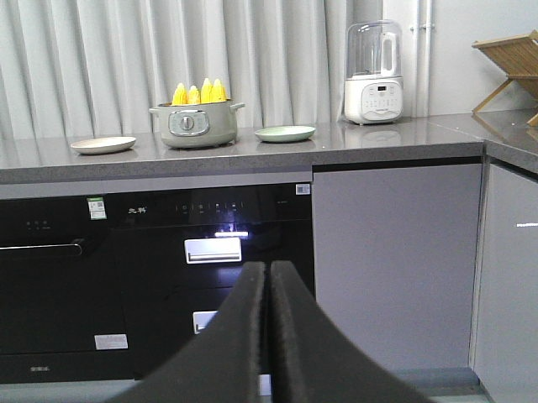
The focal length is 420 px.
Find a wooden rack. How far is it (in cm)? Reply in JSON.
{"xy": [514, 54], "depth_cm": 138.7}
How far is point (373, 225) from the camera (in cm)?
118.3
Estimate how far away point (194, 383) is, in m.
0.063
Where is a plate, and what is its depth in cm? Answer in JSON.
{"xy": [103, 144], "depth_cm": 136.5}
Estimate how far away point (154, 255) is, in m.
1.225
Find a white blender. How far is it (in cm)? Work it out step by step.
Pixel: (374, 83)
Edge pixels: (373, 21), (373, 122)
Apparent size = 122 - 21 = 101 px
Physical size: about 36.2 cm
Depth = focal length * physical size / apparent size = 420 * 36.2 / 101 = 150.5 cm
